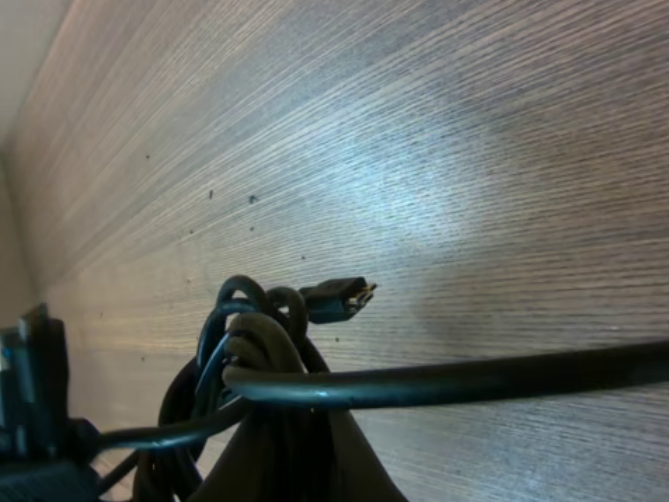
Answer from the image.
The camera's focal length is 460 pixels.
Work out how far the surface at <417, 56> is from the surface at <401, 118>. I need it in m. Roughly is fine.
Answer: Approx. 0.03m
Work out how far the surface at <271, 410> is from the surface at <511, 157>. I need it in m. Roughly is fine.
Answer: Approx. 0.15m
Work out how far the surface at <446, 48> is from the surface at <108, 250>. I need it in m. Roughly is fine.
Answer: Approx. 0.45m
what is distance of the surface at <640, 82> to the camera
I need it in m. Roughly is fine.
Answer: Approx. 0.15m
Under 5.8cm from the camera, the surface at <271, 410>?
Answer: No
